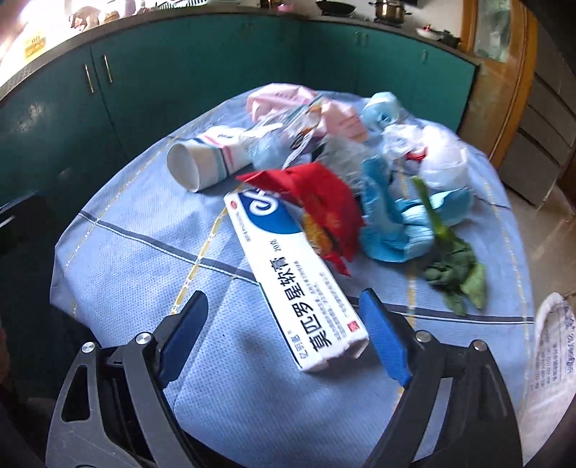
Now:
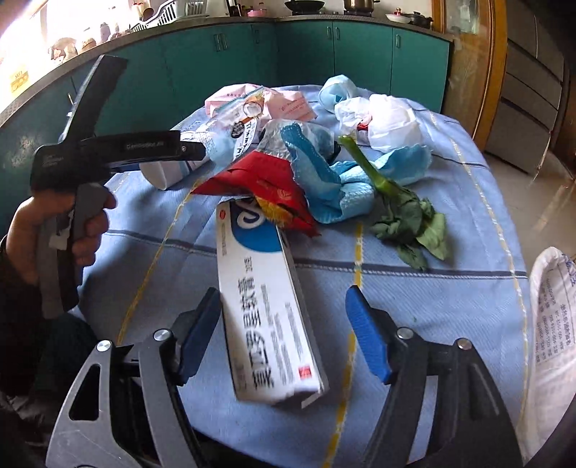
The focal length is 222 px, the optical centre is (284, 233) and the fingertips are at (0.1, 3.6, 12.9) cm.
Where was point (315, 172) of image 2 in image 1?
[384, 211]
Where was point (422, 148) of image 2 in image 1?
[469, 191]
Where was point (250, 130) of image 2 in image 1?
[305, 141]
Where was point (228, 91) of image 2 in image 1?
[276, 91]
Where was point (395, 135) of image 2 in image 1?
[447, 174]
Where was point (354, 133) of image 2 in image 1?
[400, 160]
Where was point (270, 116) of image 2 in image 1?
[325, 129]
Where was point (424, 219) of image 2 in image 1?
[469, 268]
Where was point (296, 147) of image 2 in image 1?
[376, 184]
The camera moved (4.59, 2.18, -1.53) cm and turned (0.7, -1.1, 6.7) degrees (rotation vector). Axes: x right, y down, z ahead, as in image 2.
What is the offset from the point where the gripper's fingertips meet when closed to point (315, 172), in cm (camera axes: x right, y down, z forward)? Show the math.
In image 1: (384, 211)
Lens distortion: too large to triangulate
Estimated depth ≈ 14.9 cm
Right of the camera = (x - centre x) * depth / focal length = (315 - 284) * 14.9 / 222 = 2.1 cm
Down from the camera = (y - centre y) * depth / focal length = (172 - 233) * 14.9 / 222 = -4.1 cm
From the fingertips = (right, down, depth) - fingertips = (2.1, -4.1, 14.9) - (0.1, 3.6, 12.9) = (2.0, -7.7, 2.0) cm
Between the fingers? no
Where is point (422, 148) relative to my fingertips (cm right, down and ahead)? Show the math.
In image 1: (469, 191)
Lens distortion: too large to triangulate
Estimated depth ≈ 17.2 cm
Right of the camera ≈ 13.2 cm
Down from the camera ≈ -8.2 cm
From the fingertips = (right, down, depth) - fingertips = (13.2, -8.2, 17.2) - (0.1, 3.6, 12.9) = (13.1, -11.8, 4.3) cm
Between the fingers? no
